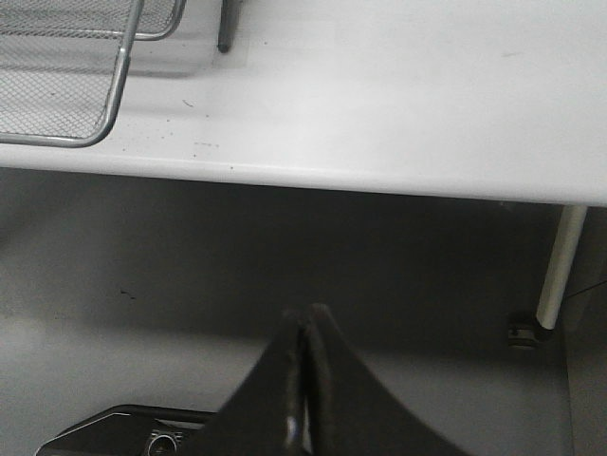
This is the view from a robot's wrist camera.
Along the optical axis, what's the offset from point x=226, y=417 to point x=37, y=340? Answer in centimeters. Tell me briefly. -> 100.3 centimetres more distance.
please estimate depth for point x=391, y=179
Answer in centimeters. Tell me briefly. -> About 36.4 centimetres from the camera.
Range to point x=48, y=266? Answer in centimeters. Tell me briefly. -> It's about 113.3 centimetres away.
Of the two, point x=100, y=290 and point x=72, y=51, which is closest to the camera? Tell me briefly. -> It's point x=72, y=51.
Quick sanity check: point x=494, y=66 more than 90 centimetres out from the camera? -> Nope
